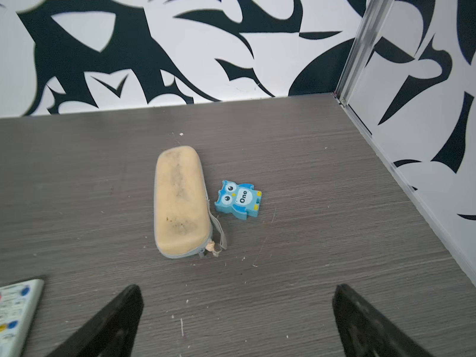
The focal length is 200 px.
Prompt: What width must the gripper clear to close on the beige oblong case in millimeters? Number only.
Response: 77

